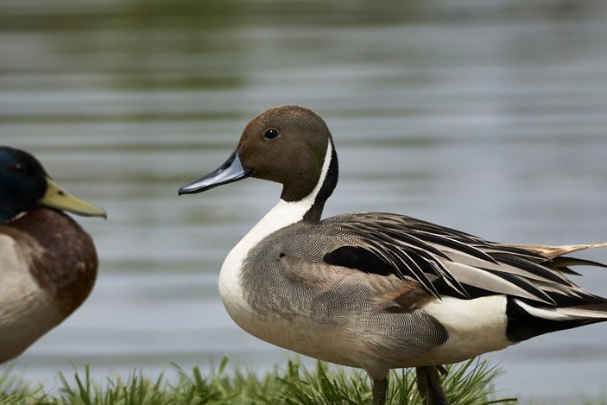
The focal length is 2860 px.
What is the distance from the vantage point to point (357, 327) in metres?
9.18

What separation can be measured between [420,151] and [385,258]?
47.0 feet

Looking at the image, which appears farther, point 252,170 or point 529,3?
point 529,3

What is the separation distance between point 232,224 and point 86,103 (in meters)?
8.78

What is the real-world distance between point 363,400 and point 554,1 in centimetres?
3159

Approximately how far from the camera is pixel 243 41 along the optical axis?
3581 cm

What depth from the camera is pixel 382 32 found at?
37293mm

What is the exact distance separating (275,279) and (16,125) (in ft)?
55.4

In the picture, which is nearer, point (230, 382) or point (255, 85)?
point (230, 382)

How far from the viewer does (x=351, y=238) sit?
9.55 metres

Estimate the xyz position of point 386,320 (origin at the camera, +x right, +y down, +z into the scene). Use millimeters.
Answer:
(265, 378, 9142)

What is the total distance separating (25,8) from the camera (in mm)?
42888

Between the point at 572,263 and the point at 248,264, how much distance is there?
3.90ft

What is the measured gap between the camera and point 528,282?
9.13 metres

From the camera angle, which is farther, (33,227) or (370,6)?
(370,6)

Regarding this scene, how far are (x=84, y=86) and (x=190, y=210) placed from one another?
9.49 meters

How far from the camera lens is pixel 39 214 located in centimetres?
1126

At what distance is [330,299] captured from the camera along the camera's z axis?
924cm

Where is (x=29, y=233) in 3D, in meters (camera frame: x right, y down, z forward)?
(-1.05, 0.12, 10.99)

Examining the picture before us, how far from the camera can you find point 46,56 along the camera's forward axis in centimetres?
3517

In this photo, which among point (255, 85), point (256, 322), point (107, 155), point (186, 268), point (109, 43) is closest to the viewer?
point (256, 322)

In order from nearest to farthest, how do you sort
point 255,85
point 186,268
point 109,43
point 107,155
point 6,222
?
point 6,222 → point 186,268 → point 107,155 → point 255,85 → point 109,43

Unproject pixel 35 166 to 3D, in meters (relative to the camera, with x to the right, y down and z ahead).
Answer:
(-1.06, -0.14, 11.36)
